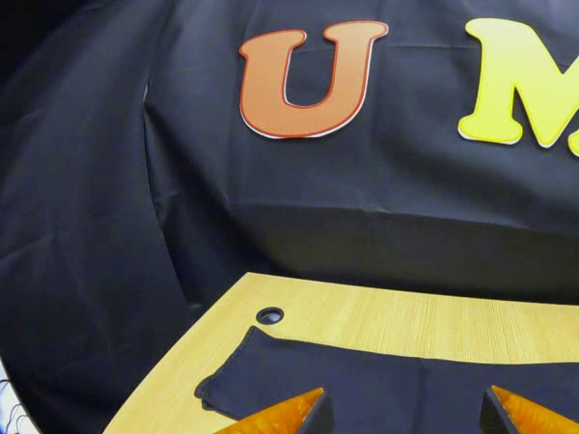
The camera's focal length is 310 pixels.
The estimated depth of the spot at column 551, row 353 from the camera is 11.7 inches.
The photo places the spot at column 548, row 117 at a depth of 13.9 inches.
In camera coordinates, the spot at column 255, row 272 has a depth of 30.3 inches.
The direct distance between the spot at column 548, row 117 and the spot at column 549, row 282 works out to 14.6 inches.
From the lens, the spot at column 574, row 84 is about 12.2 inches away.
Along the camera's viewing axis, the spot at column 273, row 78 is 22.7 inches out.
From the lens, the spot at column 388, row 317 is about 19.2 inches away.
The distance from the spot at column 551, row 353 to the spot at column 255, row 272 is 26.6 inches.
